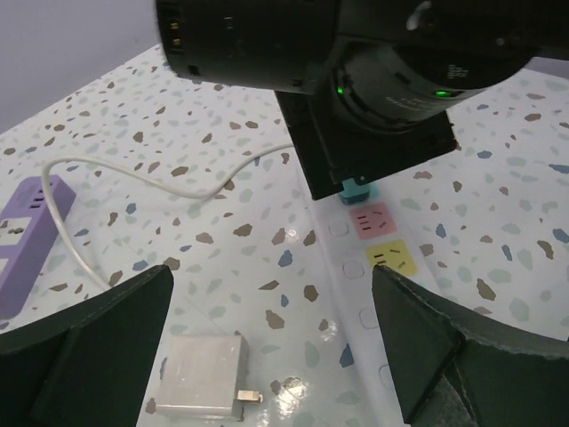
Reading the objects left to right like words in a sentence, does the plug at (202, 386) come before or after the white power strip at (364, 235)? before
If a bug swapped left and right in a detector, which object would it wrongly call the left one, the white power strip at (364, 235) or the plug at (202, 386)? the white power strip
